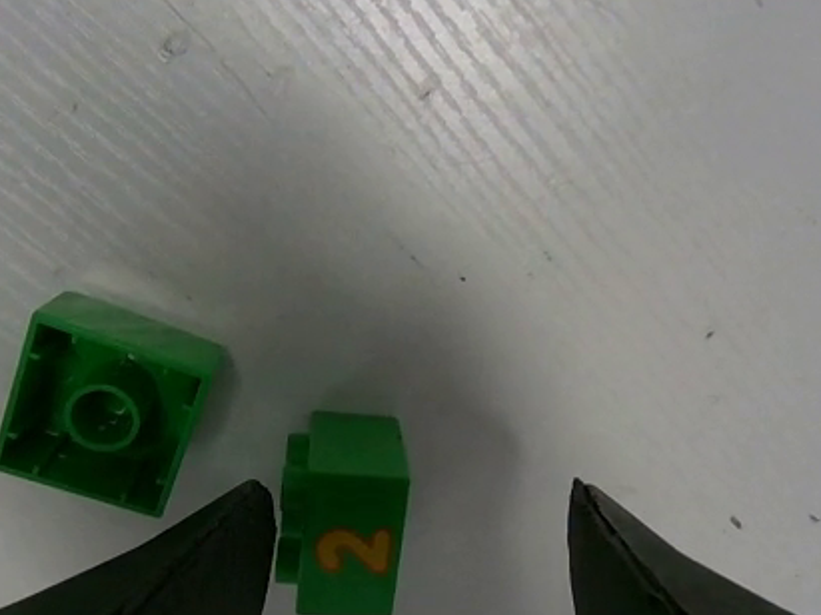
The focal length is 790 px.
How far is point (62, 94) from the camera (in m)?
0.142
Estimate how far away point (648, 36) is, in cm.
15.4
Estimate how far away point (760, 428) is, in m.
0.190
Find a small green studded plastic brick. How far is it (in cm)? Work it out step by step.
Position in the image: (112, 382)
Edge pixels: (17, 374), (190, 431)
Size in the image = √((190 − 17)² + (431 − 374)²) = 182 px
Real size ≈ 3.1 cm
Distance = focal length × real size / size in the image = 790 × 3.1 / 182 = 13.5 cm
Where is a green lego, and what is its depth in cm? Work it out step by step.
Position in the image: (346, 482)
Edge pixels: (282, 510), (403, 520)
Size in the image = √((403 − 282)² + (520 − 510)²) = 121 px
Real size ≈ 2.4 cm
Distance = focal length × real size / size in the image = 790 × 2.4 / 121 = 15.7 cm
